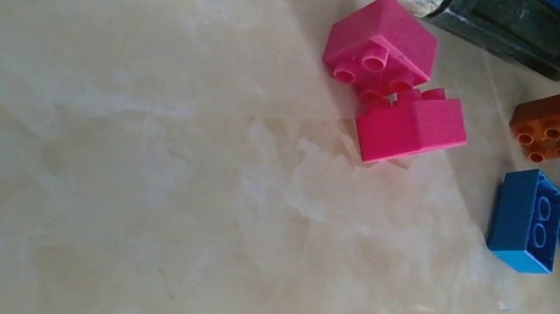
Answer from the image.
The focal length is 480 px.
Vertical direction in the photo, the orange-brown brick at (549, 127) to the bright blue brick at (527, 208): down.
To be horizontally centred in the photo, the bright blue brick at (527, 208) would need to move left.
